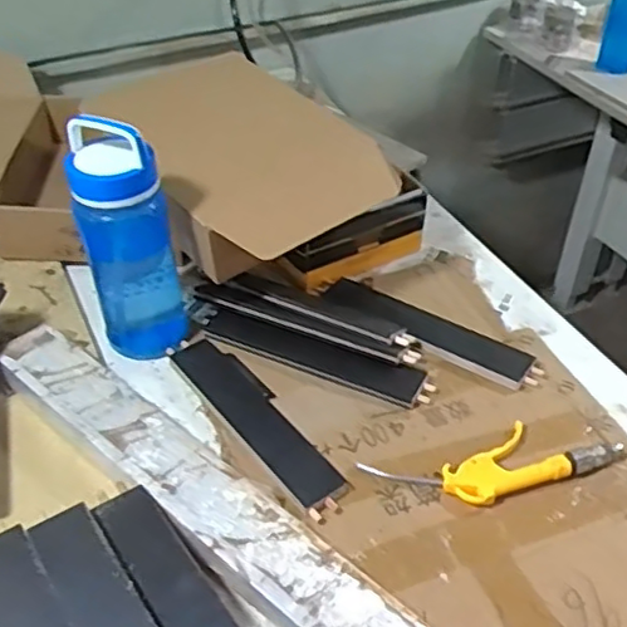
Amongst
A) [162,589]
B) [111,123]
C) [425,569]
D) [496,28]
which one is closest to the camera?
[162,589]

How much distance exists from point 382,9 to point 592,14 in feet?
1.605

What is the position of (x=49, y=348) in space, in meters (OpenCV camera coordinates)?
(-0.301, 0.041, 0.864)

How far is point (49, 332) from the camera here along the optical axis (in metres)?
0.883

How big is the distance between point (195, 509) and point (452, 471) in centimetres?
27.0

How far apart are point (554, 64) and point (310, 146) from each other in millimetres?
949

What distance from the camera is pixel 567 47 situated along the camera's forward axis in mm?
1644

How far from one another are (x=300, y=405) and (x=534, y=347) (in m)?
0.314

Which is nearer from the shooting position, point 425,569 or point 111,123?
point 425,569

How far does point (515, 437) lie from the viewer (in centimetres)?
82.0

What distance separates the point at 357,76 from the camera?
165.2 cm

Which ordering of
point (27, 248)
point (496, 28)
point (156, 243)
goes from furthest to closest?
point (496, 28)
point (27, 248)
point (156, 243)

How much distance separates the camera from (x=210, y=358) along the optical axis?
3.032ft

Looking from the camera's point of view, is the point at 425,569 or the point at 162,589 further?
the point at 425,569

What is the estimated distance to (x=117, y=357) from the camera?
0.932 m

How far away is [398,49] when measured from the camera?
1.671 metres

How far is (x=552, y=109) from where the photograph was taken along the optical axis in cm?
182.8

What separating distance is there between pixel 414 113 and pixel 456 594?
1322 millimetres

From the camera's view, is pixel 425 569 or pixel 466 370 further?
pixel 466 370

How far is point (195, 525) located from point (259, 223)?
35.7 centimetres

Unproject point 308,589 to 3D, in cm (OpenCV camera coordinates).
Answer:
(-0.4, 24.1, 64.3)

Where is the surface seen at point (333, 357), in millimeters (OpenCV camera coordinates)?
(25, 55, 925)

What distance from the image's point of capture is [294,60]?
4.926 ft
